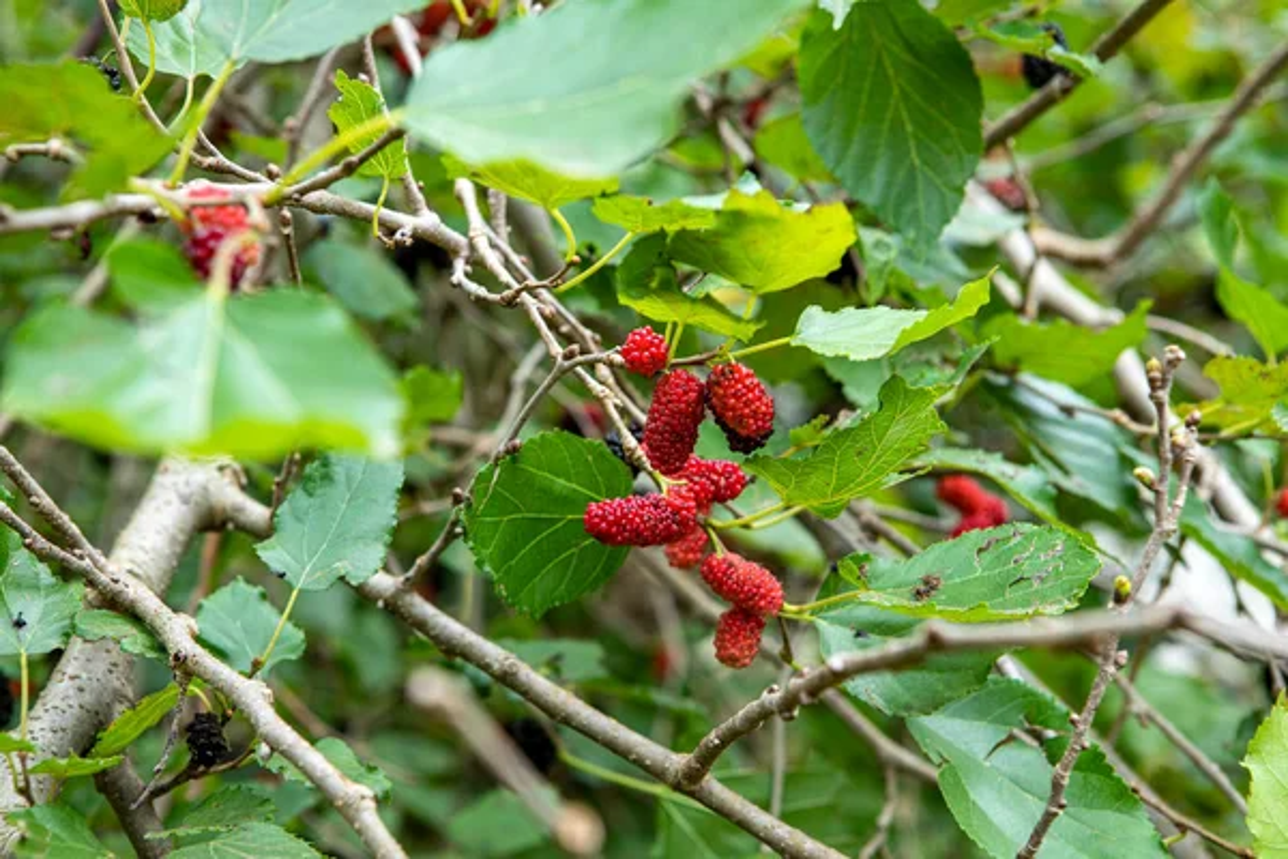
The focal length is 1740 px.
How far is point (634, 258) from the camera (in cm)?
39.5
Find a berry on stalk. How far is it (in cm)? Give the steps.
Position in the image: (675, 421)
Opposite edges: (664, 473), (683, 370)
Size in pixels = sqrt((683 - 664)^2 + (473 - 370)^2) = 105 px
Physical size: about 2.3 cm
Distance from the camera = focal length * physical size / size in pixels = 1740 * 2.3 / 105 = 38.1 cm
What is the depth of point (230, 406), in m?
0.27
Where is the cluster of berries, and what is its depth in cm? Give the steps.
Position in the image: (696, 488)
Opposite edges: (657, 333), (730, 664)
Size in pixels = sqrt((730 - 657)^2 + (664 - 333)^2) = 339 px
Physical size: about 7.6 cm
Distance from the camera = focal length * physical size / size in pixels = 1740 * 7.6 / 339 = 39.0 cm
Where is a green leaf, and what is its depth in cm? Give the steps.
Position in the image: (984, 576)
Opposite edges: (857, 593), (1098, 565)
Size in pixels = sqrt((1098 - 857)^2 + (593 - 565)^2) = 243 px
Physical size: about 5.5 cm
Distance from the camera = focal length * physical size / size in pixels = 1740 * 5.5 / 243 = 39.4 cm
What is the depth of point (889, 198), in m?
0.48
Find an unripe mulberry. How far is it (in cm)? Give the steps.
Position in the image: (640, 520)
Opposite edges: (584, 522), (696, 518)
Size in pixels = sqrt((696 - 584)^2 + (522 - 518)^2) = 112 px
Physical size: about 2.5 cm
Distance from the camera = focal length * physical size / size in pixels = 1740 * 2.5 / 112 = 38.8 cm
